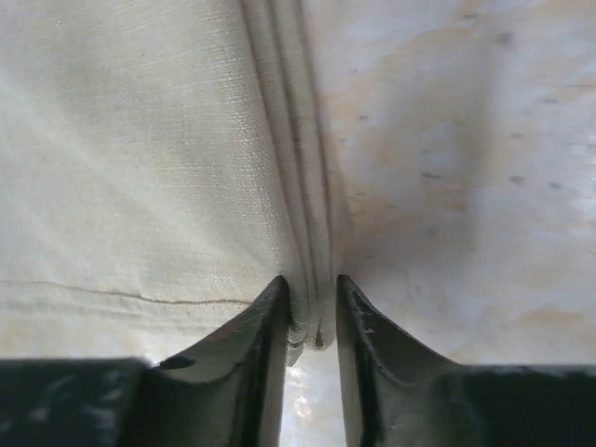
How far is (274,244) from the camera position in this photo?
149 mm

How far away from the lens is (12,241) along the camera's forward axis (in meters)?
0.237

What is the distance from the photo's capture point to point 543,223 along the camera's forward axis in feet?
0.366

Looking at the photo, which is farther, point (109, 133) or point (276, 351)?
point (109, 133)

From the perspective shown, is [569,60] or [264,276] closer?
[569,60]

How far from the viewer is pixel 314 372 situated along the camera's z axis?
17.8 cm

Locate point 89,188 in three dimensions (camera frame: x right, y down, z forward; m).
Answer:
(-0.094, -0.016, 0.188)

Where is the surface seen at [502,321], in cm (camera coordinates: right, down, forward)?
(6.8, 3.3, 12.9)

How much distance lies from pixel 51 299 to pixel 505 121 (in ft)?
0.846

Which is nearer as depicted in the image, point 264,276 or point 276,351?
point 276,351

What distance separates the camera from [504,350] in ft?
0.438

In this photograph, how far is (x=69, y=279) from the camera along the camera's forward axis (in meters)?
0.228

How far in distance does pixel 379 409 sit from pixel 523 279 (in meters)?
0.079

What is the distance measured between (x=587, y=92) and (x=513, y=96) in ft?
0.055

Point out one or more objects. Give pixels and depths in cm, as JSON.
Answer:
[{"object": "napkin", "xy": [115, 158], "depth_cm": 17.1}]

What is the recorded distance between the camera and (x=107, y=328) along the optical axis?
0.235 m

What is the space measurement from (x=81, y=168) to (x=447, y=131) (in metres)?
0.156

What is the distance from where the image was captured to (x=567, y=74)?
9.5cm
